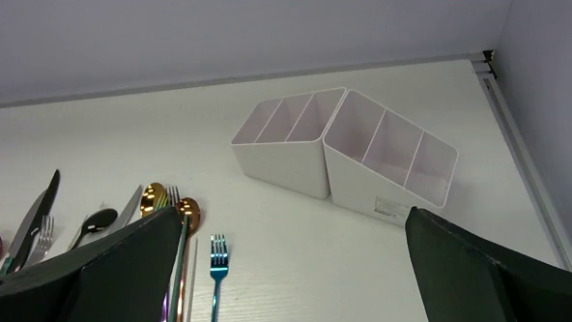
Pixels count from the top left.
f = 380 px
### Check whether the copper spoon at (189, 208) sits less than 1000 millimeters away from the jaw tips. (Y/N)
Y

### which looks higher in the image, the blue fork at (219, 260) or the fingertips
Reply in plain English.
In the image, the fingertips appear higher than the blue fork at (219, 260).

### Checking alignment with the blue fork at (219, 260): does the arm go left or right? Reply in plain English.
In this image, the blue fork at (219, 260) sits on the gripper's left.

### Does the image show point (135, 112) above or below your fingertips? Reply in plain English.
Point (135, 112) appears above the fingertips in the image.

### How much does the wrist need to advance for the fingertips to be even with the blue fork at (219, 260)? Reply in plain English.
Measured along the approach axis, the fingertips are short of the blue fork at (219, 260) by 150 millimeters.

